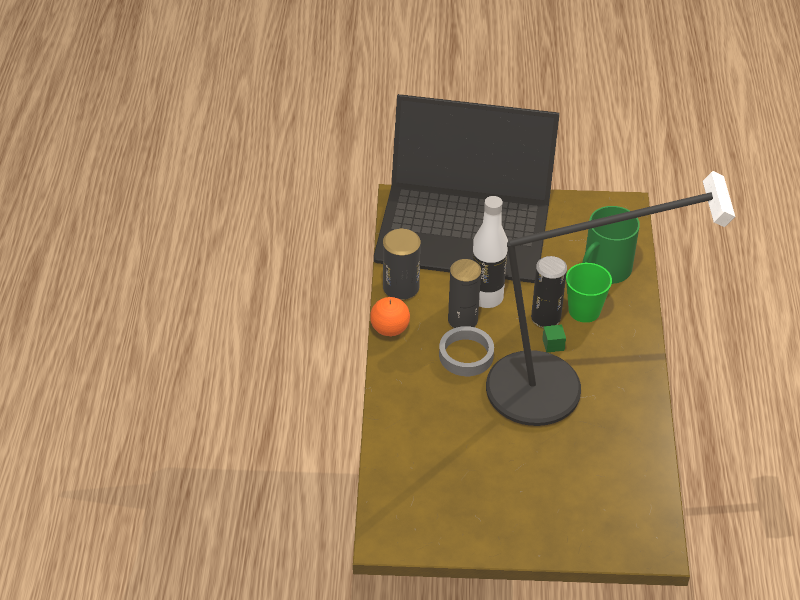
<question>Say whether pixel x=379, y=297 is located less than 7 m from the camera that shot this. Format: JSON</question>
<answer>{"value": true}</answer>
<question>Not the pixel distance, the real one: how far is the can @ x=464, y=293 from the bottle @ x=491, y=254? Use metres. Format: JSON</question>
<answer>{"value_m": 0.08}</answer>
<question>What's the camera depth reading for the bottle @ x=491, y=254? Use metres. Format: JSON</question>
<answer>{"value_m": 2.68}</answer>
